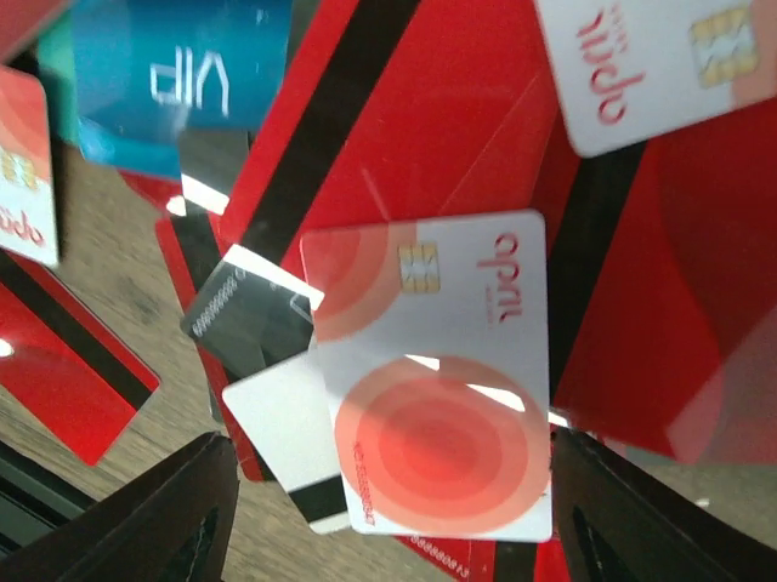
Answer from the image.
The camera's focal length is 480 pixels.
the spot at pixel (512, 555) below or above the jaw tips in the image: Below.
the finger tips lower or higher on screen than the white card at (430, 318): Lower.
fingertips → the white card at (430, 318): 1.3 inches.
